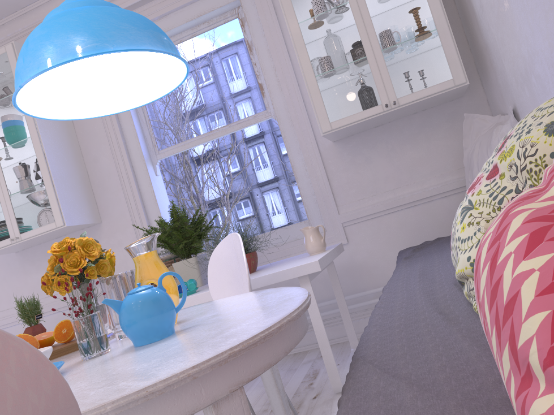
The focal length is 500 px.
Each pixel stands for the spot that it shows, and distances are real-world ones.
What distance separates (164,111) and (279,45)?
3.29ft

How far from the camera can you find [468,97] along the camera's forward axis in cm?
299

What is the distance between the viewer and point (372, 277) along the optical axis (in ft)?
10.4

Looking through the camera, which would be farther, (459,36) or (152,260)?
(459,36)

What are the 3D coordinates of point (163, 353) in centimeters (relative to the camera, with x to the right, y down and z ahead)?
(-23, 30, 102)

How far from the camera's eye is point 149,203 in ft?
11.9

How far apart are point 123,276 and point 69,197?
2240 millimetres

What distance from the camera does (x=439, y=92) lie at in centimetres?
266

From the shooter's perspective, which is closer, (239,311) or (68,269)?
(239,311)

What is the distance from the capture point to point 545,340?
1.55 ft

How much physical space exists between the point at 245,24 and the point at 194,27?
0.39 metres

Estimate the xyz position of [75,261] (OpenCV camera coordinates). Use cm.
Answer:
(-59, 16, 146)

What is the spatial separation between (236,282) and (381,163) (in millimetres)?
1449

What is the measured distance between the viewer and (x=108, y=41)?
1.42 m

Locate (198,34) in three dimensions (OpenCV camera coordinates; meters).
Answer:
(-0.56, -1.24, 3.58)

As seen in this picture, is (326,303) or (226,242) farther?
(326,303)

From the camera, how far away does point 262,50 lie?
132 inches

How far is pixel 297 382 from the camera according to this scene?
2.65 metres

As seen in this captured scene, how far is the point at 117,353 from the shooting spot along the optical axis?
1211 millimetres

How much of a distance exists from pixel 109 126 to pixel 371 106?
1950 millimetres

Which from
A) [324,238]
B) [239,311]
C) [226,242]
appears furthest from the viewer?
[324,238]

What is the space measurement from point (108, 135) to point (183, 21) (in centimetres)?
97

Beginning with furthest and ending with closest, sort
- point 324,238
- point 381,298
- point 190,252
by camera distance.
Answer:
point 190,252 > point 324,238 > point 381,298
